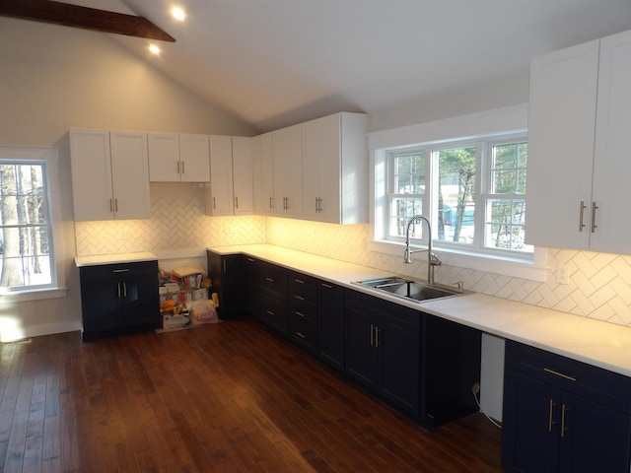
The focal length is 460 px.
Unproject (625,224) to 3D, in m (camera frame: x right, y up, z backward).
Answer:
(1.40, 0.06, -2.08)

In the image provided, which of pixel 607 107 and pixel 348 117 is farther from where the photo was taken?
pixel 348 117

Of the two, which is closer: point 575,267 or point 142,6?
point 575,267

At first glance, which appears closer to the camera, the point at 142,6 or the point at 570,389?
the point at 570,389

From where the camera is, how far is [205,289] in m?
5.83

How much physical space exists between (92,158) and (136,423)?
10.1ft

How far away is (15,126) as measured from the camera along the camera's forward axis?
496cm

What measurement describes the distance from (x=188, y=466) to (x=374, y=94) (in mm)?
3092

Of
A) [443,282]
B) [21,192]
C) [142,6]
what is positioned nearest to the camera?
[443,282]

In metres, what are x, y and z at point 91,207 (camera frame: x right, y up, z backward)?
(-2.47, 0.32, -5.08)

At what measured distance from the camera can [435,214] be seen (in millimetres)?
3811

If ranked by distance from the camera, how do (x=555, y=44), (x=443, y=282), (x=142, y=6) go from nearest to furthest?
(x=555, y=44) < (x=443, y=282) < (x=142, y=6)

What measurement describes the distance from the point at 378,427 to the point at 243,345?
2.03m

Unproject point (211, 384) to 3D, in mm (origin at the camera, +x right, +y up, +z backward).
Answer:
(-865, -1234, -3836)

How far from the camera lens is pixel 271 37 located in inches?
150

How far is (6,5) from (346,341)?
4.37 metres

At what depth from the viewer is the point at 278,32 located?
3.68 meters

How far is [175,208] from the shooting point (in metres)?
5.82

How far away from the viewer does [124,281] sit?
16.7 feet

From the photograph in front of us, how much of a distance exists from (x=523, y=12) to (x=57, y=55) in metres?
4.82

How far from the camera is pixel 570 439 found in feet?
7.12

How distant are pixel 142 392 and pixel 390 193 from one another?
8.87 ft

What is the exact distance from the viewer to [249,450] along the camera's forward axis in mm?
2871
